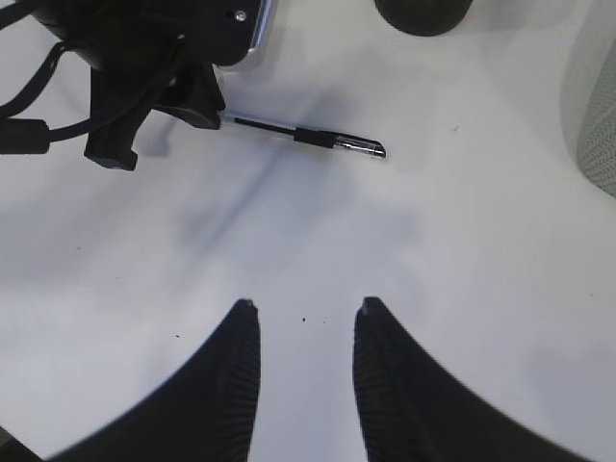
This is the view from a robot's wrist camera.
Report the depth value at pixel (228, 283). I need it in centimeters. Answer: I'd say 32.2 cm.
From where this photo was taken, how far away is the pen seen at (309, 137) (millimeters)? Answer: Roughly 346 mm from the viewpoint.
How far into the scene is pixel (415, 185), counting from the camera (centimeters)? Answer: It's about 34.5 cm away.
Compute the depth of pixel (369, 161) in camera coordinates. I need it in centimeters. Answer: The camera is 34.9 cm from pixel (369, 161).
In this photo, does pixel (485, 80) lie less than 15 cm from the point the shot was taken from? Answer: No.
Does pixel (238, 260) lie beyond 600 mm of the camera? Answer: No.
